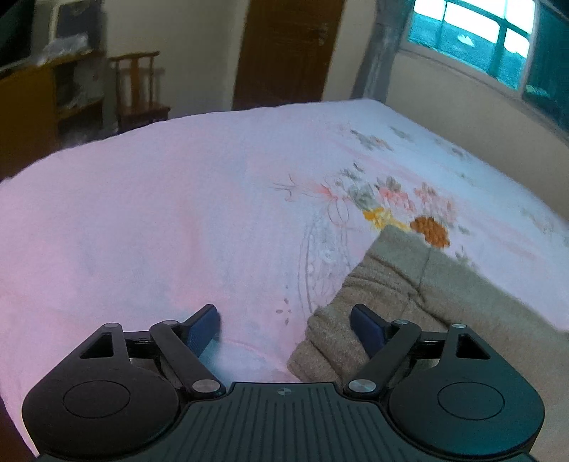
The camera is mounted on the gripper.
estimated depth of the wooden chair near column 139, row 92:
1293 millimeters.
point column 172, row 338 to point column 141, row 160 straight line:
252 millimeters.
the wooden chair near column 139, row 92 → the brown door near column 288, row 50 length:
1063 millimeters.
lens-to-beige pants near column 409, row 284 distance:
156 millimeters.
viewer distance to point column 141, row 160:
262 millimeters.
